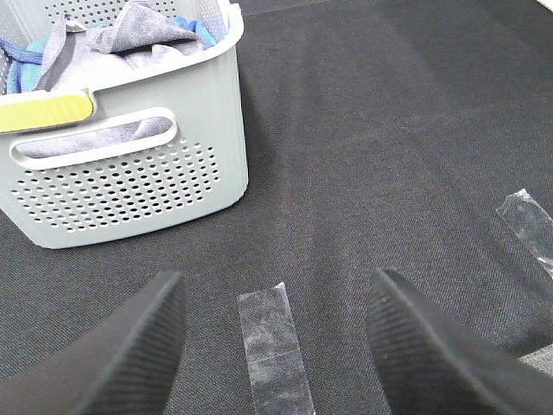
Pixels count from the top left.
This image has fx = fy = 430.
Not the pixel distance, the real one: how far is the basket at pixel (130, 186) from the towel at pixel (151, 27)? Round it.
approximately 22cm
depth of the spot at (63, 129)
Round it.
approximately 30cm
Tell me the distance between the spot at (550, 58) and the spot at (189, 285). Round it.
approximately 58cm
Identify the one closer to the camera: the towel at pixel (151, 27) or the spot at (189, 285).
the spot at (189, 285)
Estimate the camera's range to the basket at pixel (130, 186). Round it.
approximately 37cm
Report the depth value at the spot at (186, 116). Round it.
approximately 33cm
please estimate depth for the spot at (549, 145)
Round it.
approximately 49cm
